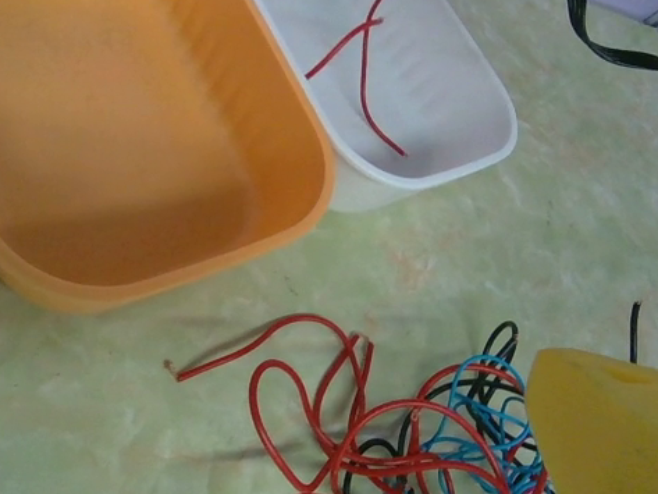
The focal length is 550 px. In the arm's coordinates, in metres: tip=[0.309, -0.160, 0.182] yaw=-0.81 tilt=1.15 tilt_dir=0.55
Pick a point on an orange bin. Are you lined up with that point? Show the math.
Orange bin: at (132, 137)
Going straight down, the gripper lands at: (82, 446)
Offset right in the image ≈ -0.002 m
Offset up in the image ≈ 0.150 m
Image right, in the arm's axes = (cos(yaw), sin(yaw)) = (cos(-0.81), sin(-0.81)) = (0.689, -0.724)
Image up, in the arm's axes = (-sin(yaw), cos(yaw)) = (0.724, 0.689)
Move = offset right * image right + offset up * image up = -0.002 * (0.689, -0.724) + 0.150 * (0.724, 0.689) = (0.107, 0.105) m
New position = tip + move = (0.309, -0.160) + (0.107, 0.105) = (0.416, -0.055) m
Distance to move = sqrt(0.107^2 + 0.105^2) = 0.150 m
Lined up (within 0.02 m)? 0.150 >= 0.02, so no
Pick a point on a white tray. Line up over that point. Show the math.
White tray: at (438, 100)
Going straight down, the gripper lands at: (82, 446)
Offset right in the image ≈ 0.205 m
Offset up in the image ≈ 0.236 m
Image right, in the arm's axes = (cos(yaw), sin(yaw)) = (cos(-0.81), sin(-0.81)) = (0.689, -0.724)
Image up, in the arm's axes = (-sin(yaw), cos(yaw)) = (0.724, 0.689)
Move = offset right * image right + offset up * image up = 0.205 * (0.689, -0.724) + 0.236 * (0.724, 0.689) = (0.312, 0.014) m
New position = tip + move = (0.309, -0.160) + (0.312, 0.014) = (0.621, -0.146) m
Distance to move = sqrt(0.312^2 + 0.014^2) = 0.312 m
Lined up before moving (within 0.02 m)? 0.312 >= 0.02, so no
